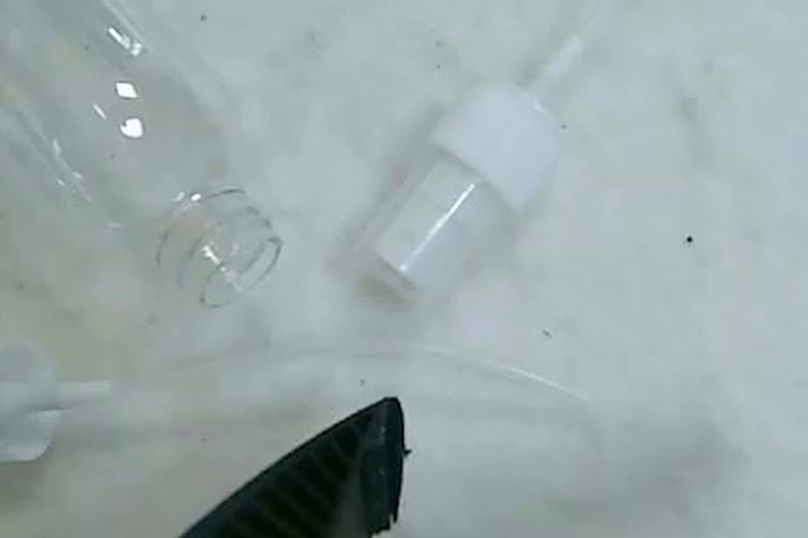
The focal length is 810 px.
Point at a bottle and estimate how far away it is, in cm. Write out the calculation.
Pixel: (109, 113)
Endpoints: (0, 128), (136, 5)
Size in pixels = √((136 - 0)² + (128 - 5)²) = 183 px
True size ≈ 4.0 cm
Depth = focal length × true size / size in pixels = 810 × 4.0 / 183 = 17.7 cm
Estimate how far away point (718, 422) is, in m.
0.15
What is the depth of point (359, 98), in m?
0.17
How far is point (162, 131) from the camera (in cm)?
17.5
